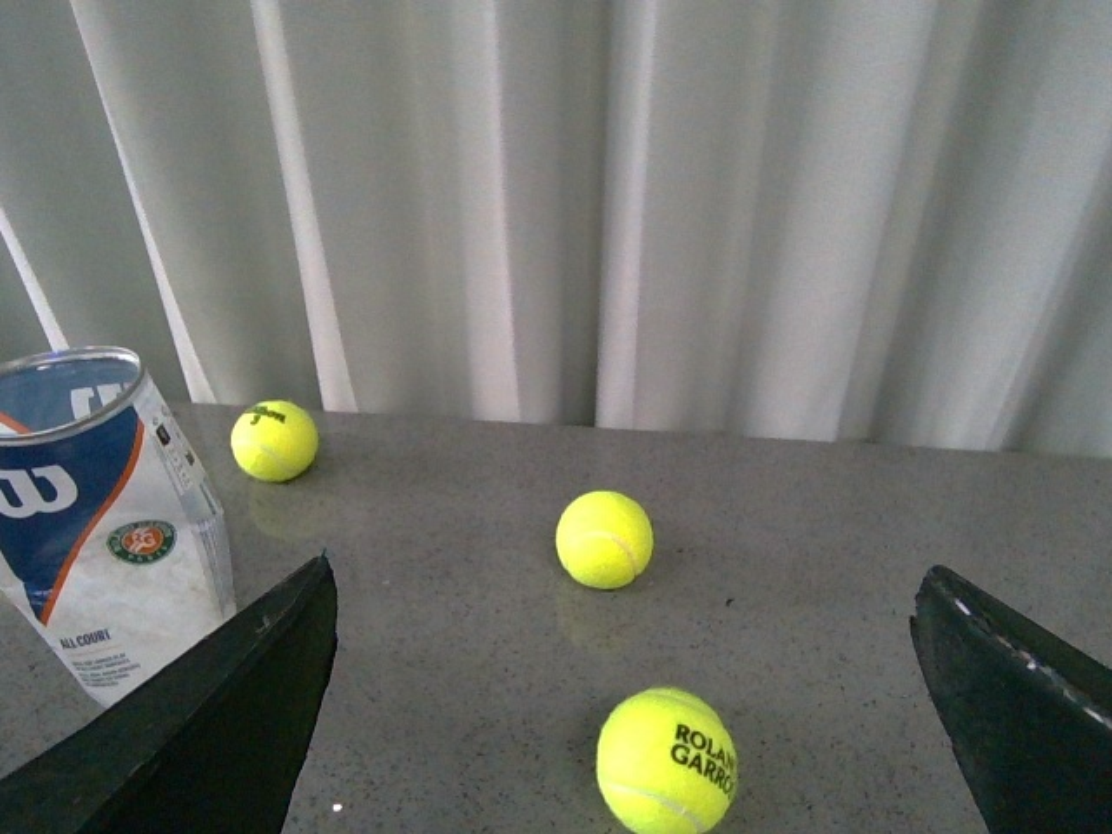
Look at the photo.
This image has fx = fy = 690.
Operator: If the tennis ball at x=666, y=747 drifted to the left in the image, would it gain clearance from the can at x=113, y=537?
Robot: no
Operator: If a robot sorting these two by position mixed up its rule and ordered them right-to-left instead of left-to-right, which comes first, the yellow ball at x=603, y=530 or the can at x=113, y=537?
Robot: the yellow ball
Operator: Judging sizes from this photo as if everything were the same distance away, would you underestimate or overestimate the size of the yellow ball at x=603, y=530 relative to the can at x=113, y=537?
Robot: underestimate
